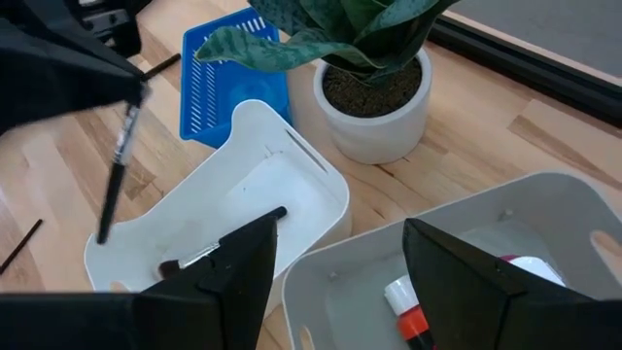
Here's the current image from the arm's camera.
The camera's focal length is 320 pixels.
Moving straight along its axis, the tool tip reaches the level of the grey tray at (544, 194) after 92 millimeters.
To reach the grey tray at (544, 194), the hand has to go right.
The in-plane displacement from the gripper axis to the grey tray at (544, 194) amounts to 142 millimeters right and 27 millimeters down.
